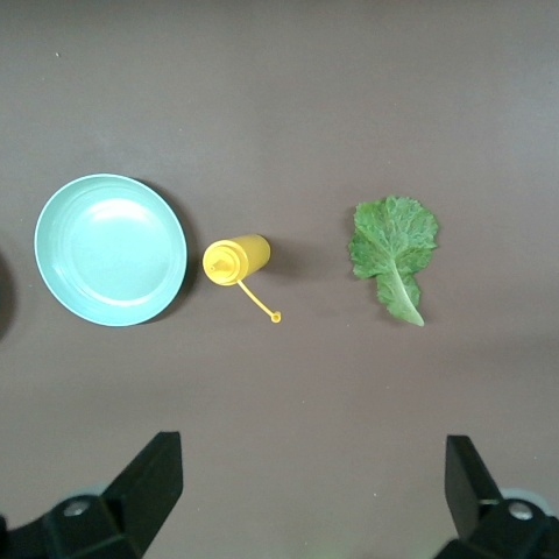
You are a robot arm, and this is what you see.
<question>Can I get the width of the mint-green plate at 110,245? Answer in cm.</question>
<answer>Best guess: 20.0 cm.</answer>
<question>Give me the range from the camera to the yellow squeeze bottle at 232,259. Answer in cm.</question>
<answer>Around 45.7 cm.</answer>
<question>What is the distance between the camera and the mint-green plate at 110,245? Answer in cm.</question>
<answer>60.0 cm from the camera.</answer>
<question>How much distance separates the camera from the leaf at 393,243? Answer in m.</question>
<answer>It's about 0.584 m away.</answer>
